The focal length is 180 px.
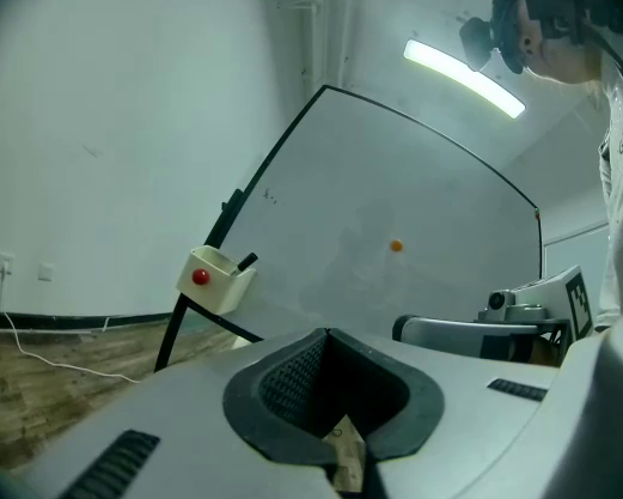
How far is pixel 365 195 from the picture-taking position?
51.0cm

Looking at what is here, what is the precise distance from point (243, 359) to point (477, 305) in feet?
2.399

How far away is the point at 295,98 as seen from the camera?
2113 mm

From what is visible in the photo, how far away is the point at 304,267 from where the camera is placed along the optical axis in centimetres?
46.3

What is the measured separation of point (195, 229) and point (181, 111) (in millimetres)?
1095

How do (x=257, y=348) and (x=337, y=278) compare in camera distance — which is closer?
(x=257, y=348)

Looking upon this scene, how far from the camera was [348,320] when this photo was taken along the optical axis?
442 millimetres

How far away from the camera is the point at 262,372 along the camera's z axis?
2.50 inches

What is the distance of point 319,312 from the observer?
44.2 centimetres

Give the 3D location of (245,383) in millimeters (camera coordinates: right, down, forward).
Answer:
(-25, 49, 57)

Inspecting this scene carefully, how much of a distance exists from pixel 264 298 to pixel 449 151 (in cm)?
88.1

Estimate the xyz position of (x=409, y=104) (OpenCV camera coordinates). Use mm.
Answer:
(1338, -2021, 1875)

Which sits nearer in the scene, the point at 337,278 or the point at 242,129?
the point at 337,278

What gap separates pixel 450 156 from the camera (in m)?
0.570

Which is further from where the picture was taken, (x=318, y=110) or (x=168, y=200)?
(x=168, y=200)

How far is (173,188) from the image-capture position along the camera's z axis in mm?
1253

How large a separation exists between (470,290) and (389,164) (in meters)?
0.513

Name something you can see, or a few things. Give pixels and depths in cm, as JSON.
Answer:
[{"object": "dark marker", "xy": [245, 262], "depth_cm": 34.7}]
